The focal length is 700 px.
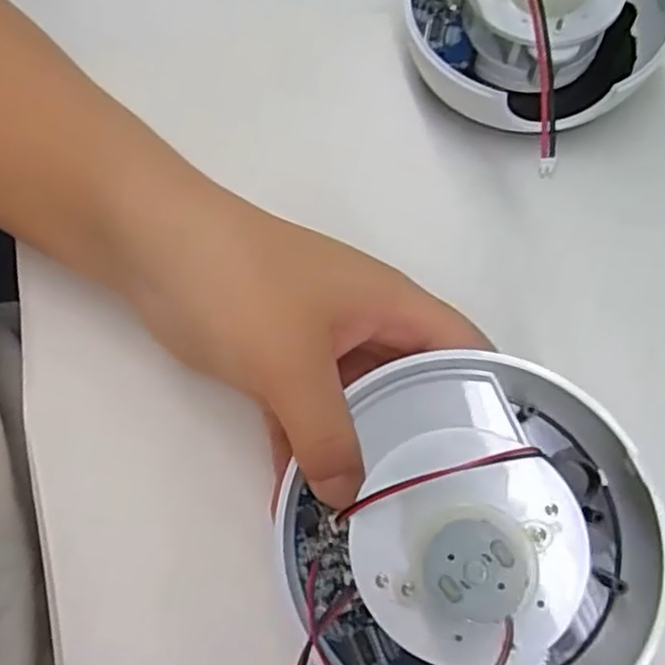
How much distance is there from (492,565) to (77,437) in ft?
0.529

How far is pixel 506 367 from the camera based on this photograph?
21.0cm

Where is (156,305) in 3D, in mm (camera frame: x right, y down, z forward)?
(-56, -9, 218)

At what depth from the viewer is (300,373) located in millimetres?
197

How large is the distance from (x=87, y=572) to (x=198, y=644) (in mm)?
46

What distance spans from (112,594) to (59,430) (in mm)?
63

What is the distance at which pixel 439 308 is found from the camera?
0.231 m

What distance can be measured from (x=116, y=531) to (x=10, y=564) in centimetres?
4.2

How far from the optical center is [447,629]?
0.189 m

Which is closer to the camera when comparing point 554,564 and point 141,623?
point 554,564

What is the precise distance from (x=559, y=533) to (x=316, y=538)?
0.072m

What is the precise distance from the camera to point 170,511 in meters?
0.251

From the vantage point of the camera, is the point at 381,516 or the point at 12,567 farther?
the point at 12,567

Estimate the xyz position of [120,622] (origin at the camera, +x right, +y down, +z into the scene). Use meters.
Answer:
(-0.074, 0.101, 0.238)

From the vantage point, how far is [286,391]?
0.199 meters

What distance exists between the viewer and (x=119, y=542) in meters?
0.246

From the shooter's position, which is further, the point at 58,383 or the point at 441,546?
the point at 58,383

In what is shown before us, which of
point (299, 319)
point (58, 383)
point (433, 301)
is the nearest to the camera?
point (299, 319)

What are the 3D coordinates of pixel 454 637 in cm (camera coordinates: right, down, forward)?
(3.3, 8.2, 18.9)

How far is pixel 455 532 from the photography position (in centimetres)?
17.2

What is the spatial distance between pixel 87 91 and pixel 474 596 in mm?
208

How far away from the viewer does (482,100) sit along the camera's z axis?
27.8cm

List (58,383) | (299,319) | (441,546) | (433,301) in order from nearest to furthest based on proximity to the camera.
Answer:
(441,546) < (299,319) < (433,301) < (58,383)
